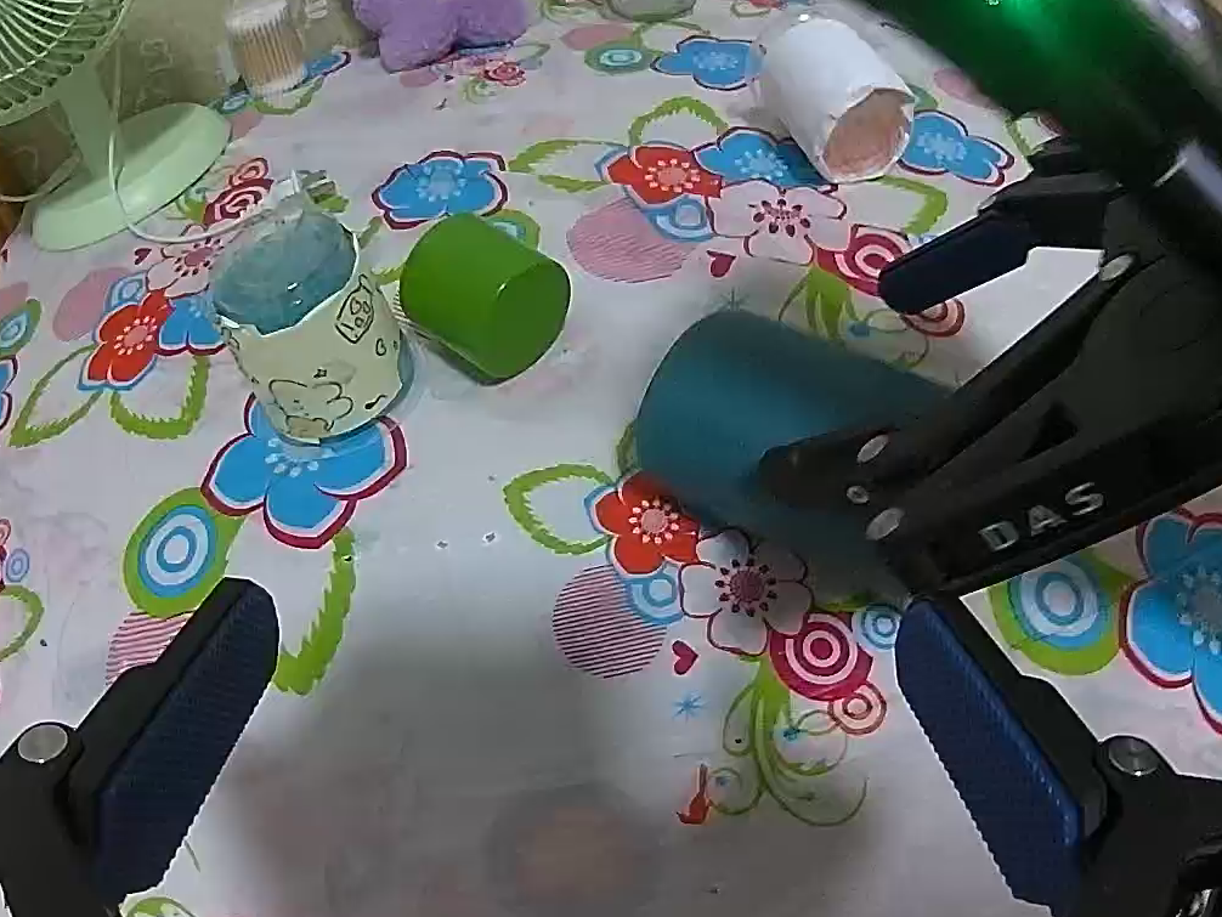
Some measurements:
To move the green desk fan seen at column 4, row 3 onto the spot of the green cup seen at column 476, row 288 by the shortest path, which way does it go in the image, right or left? right
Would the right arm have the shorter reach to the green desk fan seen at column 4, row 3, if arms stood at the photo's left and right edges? no
